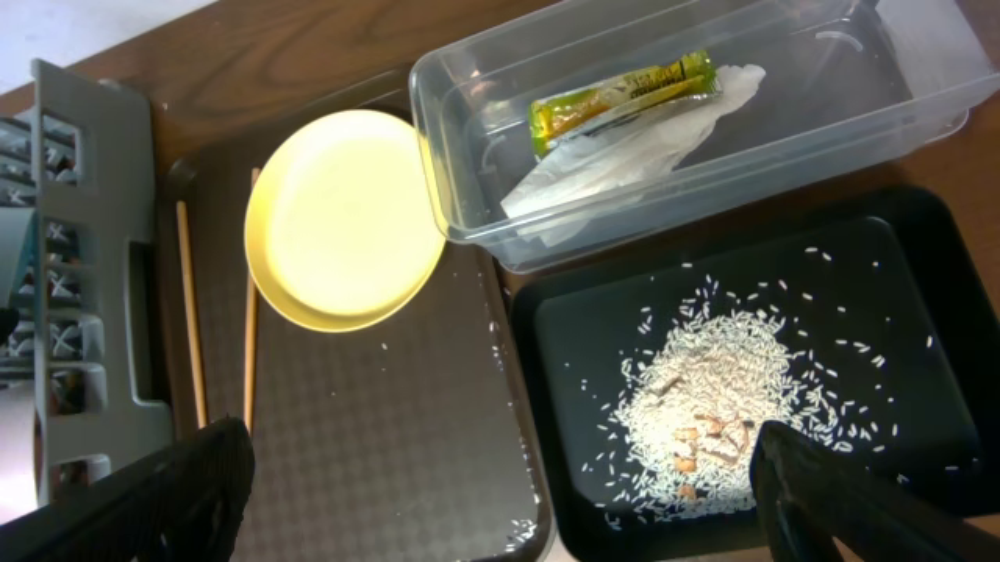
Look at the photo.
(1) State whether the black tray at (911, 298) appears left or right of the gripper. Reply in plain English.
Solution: To line up with the black tray at (911, 298), the gripper must shift right.
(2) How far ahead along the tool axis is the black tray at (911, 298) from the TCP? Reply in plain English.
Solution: The along-axis distance from the fingertips to the black tray at (911, 298) works out to 8.6 in.
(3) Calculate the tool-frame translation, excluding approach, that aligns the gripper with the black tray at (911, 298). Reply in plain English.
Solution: To center the black tray at (911, 298) on the tool axis, the gripper moves 10.4 in to the right and 2.9 in down.
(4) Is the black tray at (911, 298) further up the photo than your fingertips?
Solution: Yes.
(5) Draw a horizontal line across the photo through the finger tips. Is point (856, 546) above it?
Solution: No.
